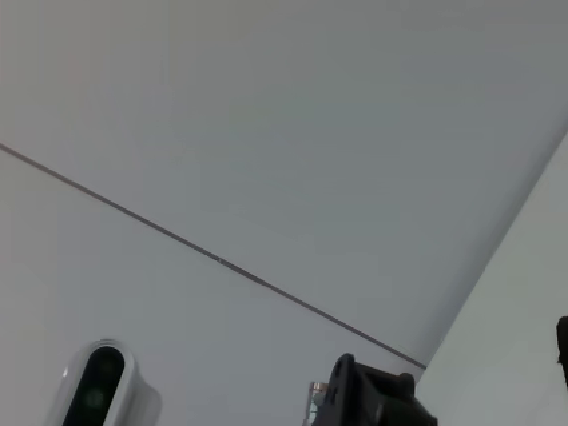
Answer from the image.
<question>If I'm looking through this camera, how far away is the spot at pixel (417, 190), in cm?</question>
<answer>73.2 cm, roughly.</answer>
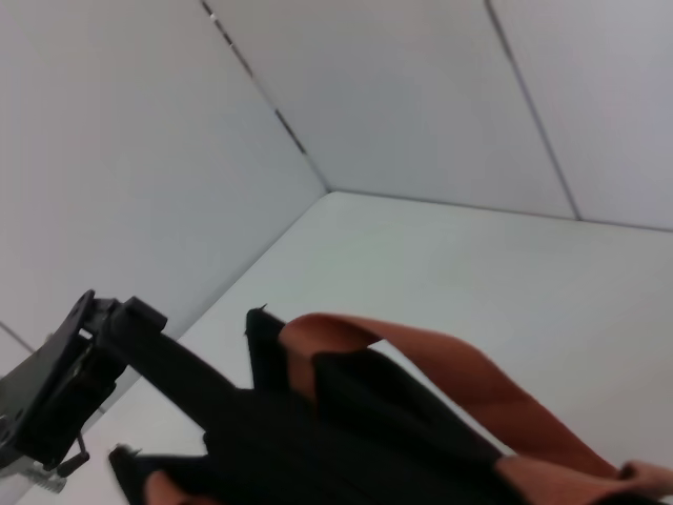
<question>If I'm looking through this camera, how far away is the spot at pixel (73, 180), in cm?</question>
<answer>72.6 cm, roughly.</answer>
